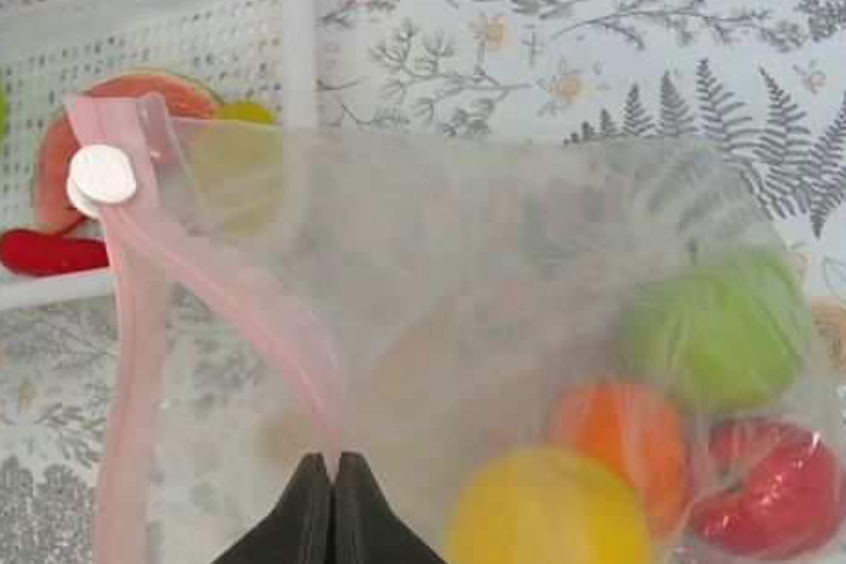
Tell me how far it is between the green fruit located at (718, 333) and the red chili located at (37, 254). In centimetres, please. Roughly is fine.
It's about 39 centimeters.
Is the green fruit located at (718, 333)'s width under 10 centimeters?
yes
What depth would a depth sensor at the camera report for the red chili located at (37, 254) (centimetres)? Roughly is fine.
About 46 centimeters from the camera.
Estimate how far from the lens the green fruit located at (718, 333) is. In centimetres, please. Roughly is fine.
It's about 33 centimeters away.
